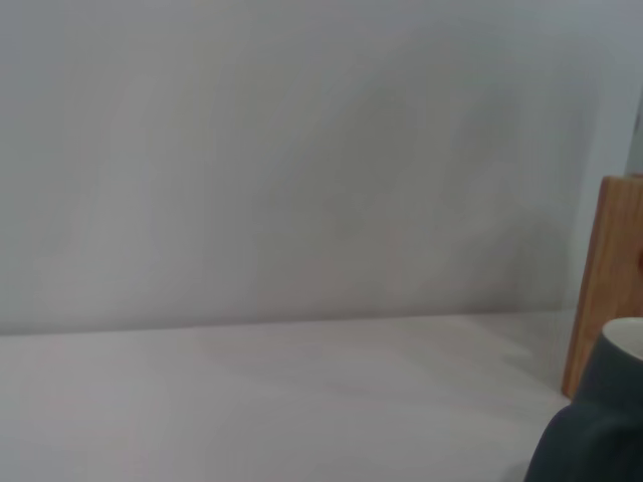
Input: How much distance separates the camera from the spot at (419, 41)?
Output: About 47.1 cm
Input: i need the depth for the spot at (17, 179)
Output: About 38.5 cm
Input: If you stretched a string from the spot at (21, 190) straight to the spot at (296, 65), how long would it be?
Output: About 20.1 cm
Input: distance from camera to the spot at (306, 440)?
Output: About 30.8 cm
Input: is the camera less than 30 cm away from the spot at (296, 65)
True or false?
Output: False
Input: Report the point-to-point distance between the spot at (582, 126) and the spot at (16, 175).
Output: About 46.7 cm
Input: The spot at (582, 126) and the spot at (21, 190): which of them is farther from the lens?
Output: The spot at (582, 126)
